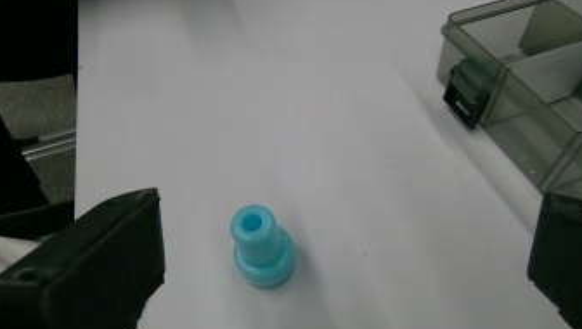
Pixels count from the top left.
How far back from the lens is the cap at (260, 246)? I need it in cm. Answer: 14.6 cm
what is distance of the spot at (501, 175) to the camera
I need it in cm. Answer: 18.8 cm
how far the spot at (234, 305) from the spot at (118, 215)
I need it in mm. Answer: 102 mm
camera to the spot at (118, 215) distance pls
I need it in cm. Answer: 7.7 cm
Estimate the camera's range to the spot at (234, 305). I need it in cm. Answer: 16.4 cm
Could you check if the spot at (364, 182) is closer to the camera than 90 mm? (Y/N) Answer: N
